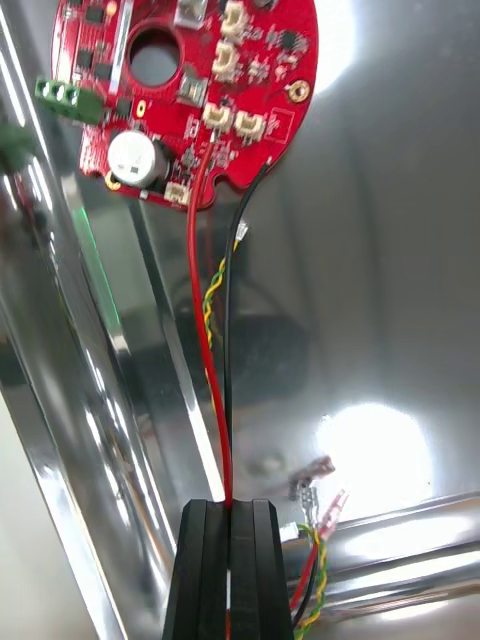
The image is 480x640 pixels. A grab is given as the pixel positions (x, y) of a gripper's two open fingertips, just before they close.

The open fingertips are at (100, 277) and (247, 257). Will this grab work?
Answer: No

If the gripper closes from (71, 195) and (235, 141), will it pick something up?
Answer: Yes

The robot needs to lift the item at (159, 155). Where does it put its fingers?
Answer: [[103, 196], [202, 154]]

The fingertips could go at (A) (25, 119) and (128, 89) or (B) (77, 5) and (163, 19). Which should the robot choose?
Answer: A

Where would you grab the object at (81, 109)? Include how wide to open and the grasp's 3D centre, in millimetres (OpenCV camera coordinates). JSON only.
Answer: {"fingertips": [[66, 153], [83, 55]], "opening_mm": 32, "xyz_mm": [-53, -73, 133]}

